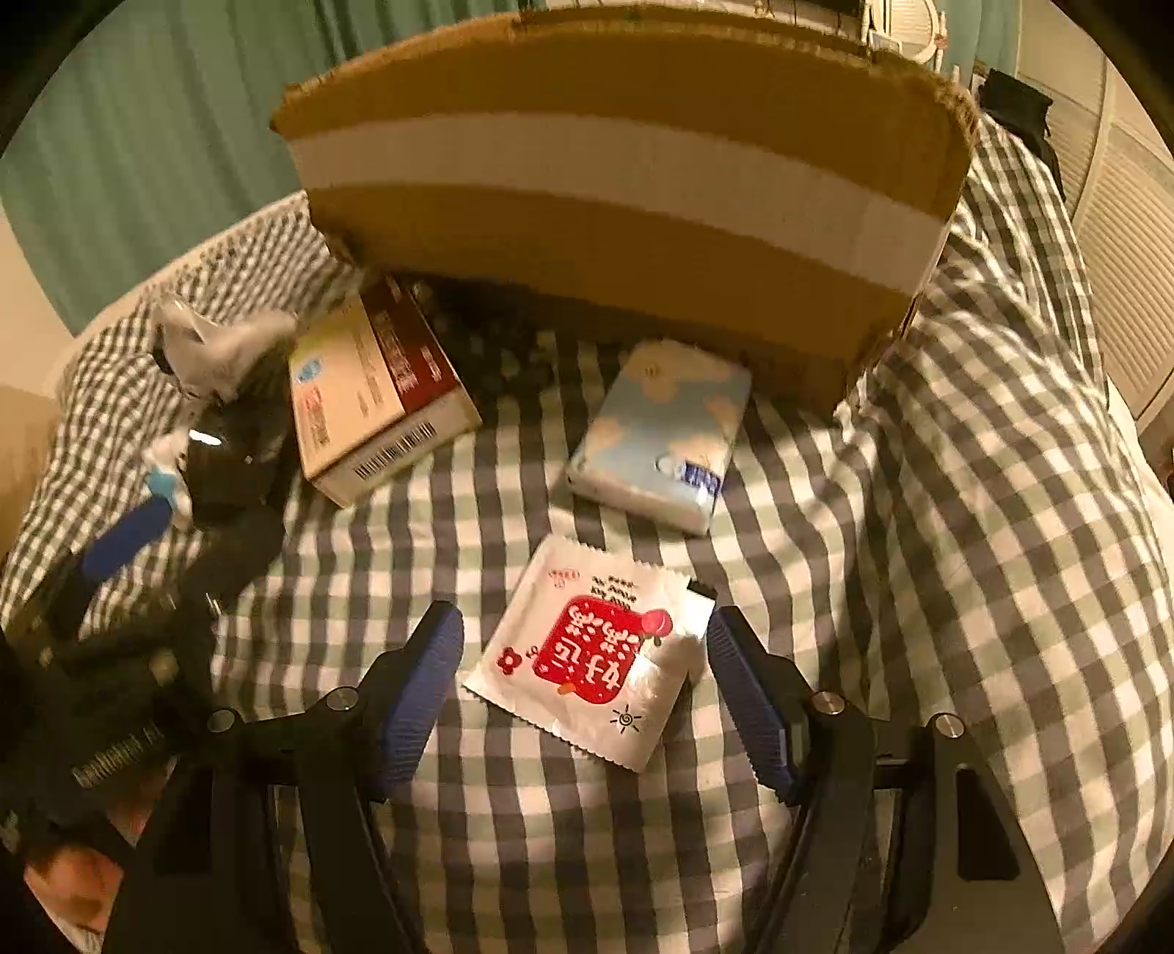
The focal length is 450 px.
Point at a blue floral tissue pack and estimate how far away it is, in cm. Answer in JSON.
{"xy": [654, 452], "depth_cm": 15.6}
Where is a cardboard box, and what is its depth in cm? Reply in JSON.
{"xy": [376, 392], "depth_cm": 16.7}
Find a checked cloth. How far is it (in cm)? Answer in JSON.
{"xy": [952, 544], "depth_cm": 10.5}
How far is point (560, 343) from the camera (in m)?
0.212
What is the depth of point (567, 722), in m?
0.129
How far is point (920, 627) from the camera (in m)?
0.102
